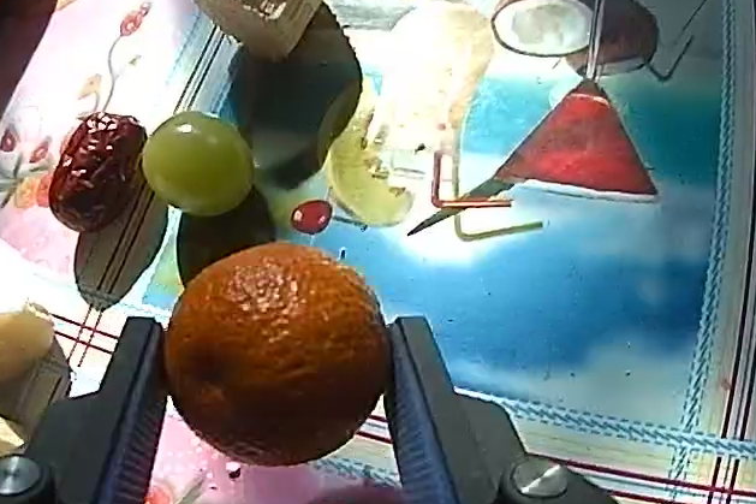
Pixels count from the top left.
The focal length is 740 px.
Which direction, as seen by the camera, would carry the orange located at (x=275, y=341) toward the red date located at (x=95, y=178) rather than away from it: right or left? Left
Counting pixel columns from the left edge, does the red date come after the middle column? No
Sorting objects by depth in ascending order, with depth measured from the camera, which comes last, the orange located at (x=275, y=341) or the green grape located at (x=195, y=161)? The green grape
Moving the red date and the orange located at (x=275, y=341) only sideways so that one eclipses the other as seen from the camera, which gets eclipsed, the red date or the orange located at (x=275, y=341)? The red date
